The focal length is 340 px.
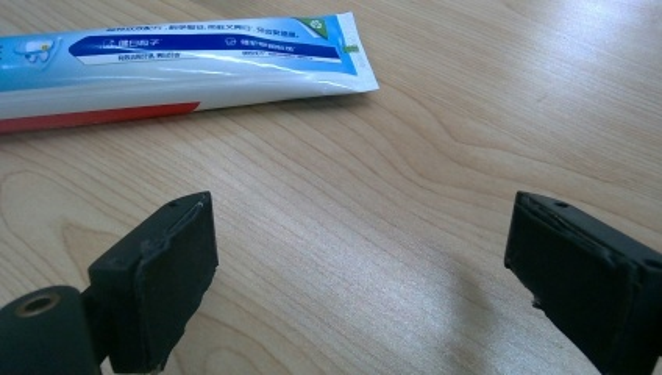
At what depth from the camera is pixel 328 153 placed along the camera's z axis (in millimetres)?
144

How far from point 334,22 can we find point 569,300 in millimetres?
155

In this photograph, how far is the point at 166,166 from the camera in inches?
5.62

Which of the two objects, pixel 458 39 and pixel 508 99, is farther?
pixel 458 39

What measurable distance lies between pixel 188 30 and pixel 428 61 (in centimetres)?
11.4

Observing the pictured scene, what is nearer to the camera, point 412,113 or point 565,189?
point 565,189

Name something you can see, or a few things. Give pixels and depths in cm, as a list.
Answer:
- toothpaste tube [180,66]: 13.8 cm

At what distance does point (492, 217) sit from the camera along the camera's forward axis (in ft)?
0.42

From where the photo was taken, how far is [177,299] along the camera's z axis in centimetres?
7.2

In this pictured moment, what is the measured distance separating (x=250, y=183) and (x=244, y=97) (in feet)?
0.13

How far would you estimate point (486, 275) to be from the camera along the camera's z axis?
116 mm

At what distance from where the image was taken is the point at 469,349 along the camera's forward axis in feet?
0.34

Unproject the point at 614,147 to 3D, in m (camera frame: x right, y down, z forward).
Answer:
(0.120, -0.017, 0.142)

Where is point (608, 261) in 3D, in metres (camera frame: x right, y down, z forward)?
(0.051, 0.014, 0.062)

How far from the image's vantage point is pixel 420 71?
0.553 feet

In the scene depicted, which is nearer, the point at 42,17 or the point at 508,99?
the point at 508,99

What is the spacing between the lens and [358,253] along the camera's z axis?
0.12 metres

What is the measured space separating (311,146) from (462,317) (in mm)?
87
